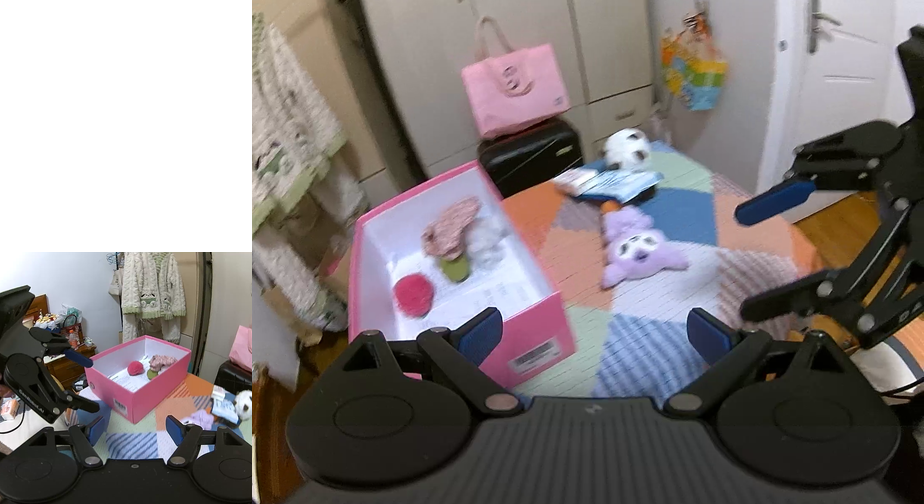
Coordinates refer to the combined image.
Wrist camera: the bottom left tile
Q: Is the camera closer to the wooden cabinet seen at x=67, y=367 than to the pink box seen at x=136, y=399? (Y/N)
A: N
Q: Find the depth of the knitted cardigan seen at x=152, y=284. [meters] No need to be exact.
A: I'd estimate 0.87 m.
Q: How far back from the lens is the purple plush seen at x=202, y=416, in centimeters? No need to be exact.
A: About 30 cm from the camera.
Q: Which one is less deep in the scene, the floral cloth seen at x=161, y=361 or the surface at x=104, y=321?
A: The floral cloth seen at x=161, y=361 sits closer.
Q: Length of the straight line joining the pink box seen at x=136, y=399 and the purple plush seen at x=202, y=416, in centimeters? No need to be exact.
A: Roughly 16 cm.
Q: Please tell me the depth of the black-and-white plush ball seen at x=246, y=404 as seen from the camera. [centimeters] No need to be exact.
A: I'd estimate 28 cm.
